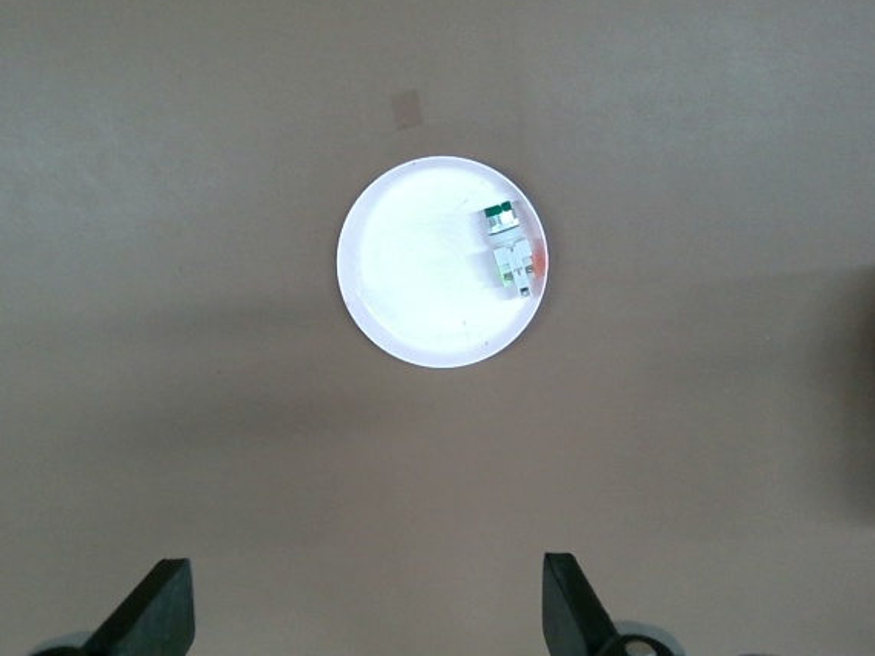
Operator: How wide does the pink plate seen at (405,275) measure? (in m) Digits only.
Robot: 0.188
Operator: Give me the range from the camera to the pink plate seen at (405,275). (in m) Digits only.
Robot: 0.539
